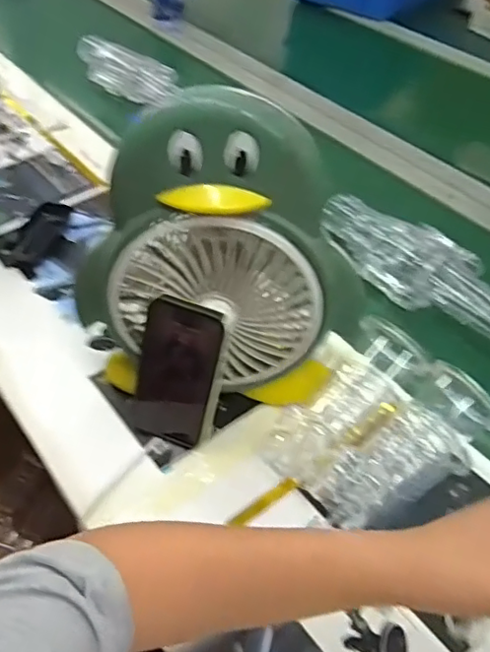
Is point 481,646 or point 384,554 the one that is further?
point 481,646

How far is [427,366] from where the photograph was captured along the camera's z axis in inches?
20.55

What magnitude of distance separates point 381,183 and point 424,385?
423 mm

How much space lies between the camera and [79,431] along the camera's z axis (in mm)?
564

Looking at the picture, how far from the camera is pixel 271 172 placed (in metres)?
0.44

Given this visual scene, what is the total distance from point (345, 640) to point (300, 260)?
0.30 m

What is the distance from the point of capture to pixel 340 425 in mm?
514

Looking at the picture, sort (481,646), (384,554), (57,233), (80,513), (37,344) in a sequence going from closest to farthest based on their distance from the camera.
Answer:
1. (384,554)
2. (481,646)
3. (80,513)
4. (37,344)
5. (57,233)

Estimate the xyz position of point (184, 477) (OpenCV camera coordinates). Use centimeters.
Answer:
(-5.7, 14.3, 53.7)

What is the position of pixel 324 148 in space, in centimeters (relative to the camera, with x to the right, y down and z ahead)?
(11.3, -25.4, 85.7)

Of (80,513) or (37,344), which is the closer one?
(80,513)

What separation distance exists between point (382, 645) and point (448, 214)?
1.937 ft

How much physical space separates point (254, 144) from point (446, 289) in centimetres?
33.9

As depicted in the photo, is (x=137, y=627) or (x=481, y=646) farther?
(x=481, y=646)

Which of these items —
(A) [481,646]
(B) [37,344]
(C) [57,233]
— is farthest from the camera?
(C) [57,233]

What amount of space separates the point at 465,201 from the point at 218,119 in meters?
0.54

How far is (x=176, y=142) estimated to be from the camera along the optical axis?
436mm

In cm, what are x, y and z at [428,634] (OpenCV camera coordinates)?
(14.3, 24.3, 45.2)

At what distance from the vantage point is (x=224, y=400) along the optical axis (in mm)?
600

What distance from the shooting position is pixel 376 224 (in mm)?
736

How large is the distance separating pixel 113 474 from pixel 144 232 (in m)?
0.23

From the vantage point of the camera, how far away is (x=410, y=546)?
0.32 meters

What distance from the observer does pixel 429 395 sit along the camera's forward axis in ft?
1.71
